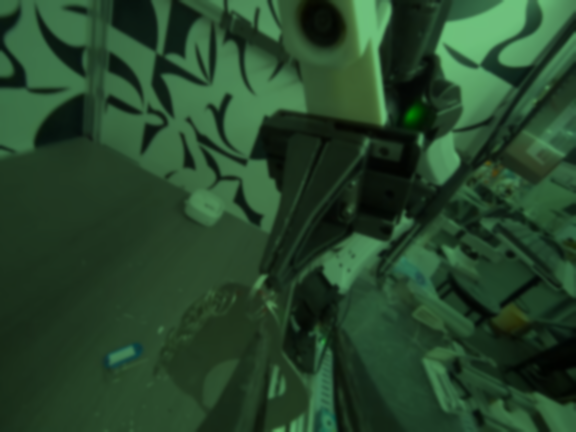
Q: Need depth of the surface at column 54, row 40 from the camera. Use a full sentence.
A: The surface at column 54, row 40 is at a depth of 23.0 inches.
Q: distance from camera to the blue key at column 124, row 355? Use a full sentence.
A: The blue key at column 124, row 355 sits 15.3 inches from the camera.
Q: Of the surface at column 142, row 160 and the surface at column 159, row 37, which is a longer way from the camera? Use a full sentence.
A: Comparing the surface at column 142, row 160 with the surface at column 159, row 37, the object at greater depth is the surface at column 142, row 160.
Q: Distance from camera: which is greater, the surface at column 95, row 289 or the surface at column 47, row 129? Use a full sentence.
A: Of the pair the surface at column 95, row 289 and the surface at column 47, row 129, the one farther out is the surface at column 47, row 129.
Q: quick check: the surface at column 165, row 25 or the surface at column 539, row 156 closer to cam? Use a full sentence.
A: From the camera's viewpoint, the closer of the surface at column 165, row 25 and the surface at column 539, row 156 is the surface at column 539, row 156.
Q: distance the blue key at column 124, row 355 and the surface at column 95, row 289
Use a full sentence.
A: Taking depth into account, the blue key at column 124, row 355 and the surface at column 95, row 289 are 5.1 inches apart.
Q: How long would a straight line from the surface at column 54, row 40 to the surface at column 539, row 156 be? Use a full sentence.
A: Going straight from the surface at column 54, row 40 to the surface at column 539, row 156 covers 46.3 inches.
